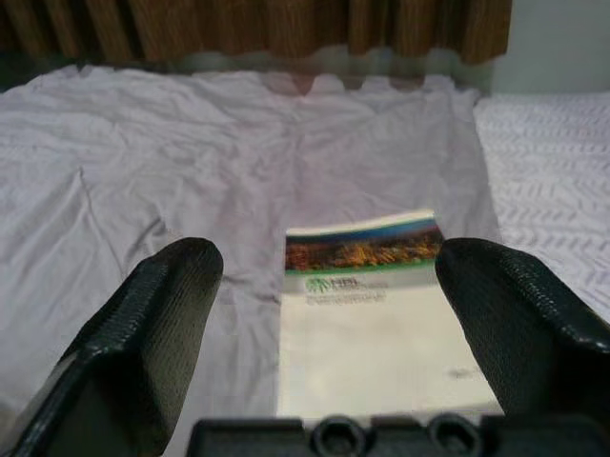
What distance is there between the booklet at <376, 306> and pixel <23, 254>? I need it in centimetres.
The distance of the booklet at <376, 306> from pixel <23, 254> is about 48.3 cm.
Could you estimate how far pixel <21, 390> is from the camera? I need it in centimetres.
Along the camera's viewing axis, pixel <21, 390> is 38.4 cm out.
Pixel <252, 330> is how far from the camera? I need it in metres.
The z-distance from the camera to pixel <252, 330> is 0.368 m.
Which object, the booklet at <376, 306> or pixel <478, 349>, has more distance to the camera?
Seen from the camera, of the booklet at <376, 306> and pixel <478, 349> the further one is the booklet at <376, 306>.
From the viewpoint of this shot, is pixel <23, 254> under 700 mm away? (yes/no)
yes
